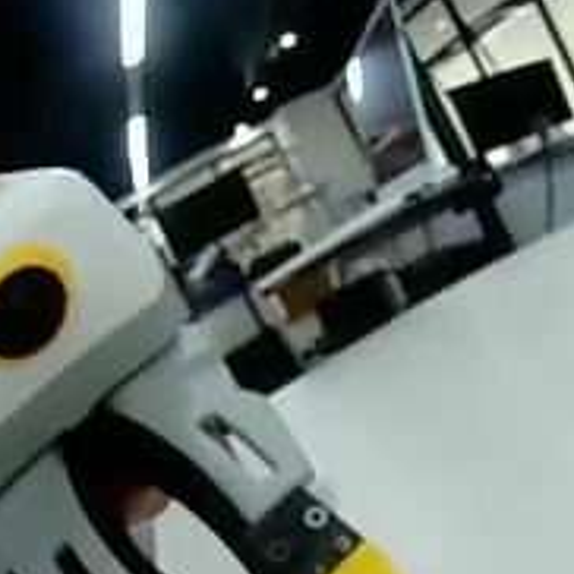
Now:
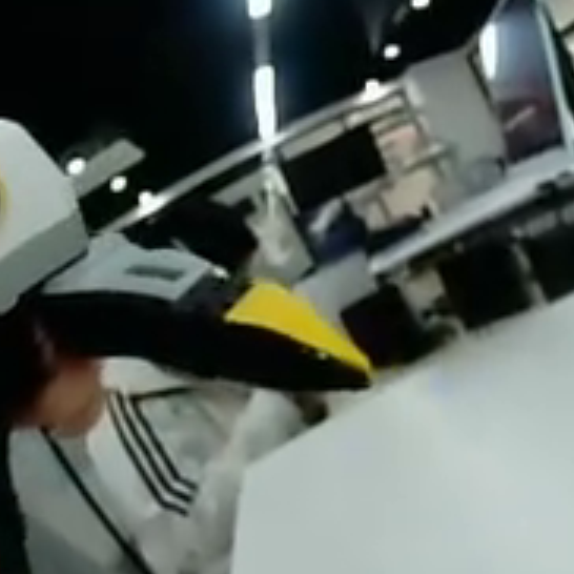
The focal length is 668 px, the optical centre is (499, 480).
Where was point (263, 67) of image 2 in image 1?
[136, 118]
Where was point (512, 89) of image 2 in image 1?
[378, 123]
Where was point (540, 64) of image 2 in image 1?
[404, 94]
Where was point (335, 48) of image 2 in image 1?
[207, 95]
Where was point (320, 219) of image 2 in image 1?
[197, 266]
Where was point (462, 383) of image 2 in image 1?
[348, 373]
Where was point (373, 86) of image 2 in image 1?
[243, 131]
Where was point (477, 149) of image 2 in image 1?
[346, 187]
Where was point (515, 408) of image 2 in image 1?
[397, 380]
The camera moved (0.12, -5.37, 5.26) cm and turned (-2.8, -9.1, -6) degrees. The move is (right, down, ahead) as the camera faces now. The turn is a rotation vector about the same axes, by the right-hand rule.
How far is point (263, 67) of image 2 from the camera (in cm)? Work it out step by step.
Same point in image 1: (136, 118)
Lens distortion: too large to triangulate
Estimated depth ≈ 346.5 cm
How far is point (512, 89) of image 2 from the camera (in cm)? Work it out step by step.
Same point in image 1: (378, 123)
Lens distortion: too large to triangulate
Estimated depth ≈ 73.2 cm
